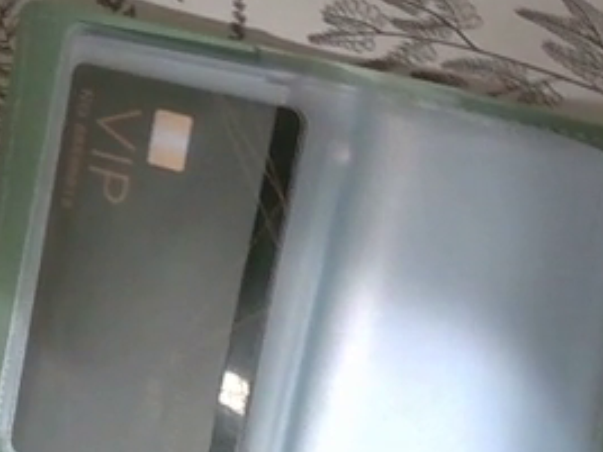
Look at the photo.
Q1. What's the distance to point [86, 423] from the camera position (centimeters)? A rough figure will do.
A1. Depth: 19 cm.

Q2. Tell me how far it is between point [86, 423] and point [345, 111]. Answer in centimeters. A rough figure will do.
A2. roughly 9 cm

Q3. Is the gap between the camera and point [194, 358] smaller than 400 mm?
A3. yes

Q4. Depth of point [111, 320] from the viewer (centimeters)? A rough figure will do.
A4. 18 cm or so.

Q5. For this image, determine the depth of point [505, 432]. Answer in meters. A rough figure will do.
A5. It's 0.15 m away.

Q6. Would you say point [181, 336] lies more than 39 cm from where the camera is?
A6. no

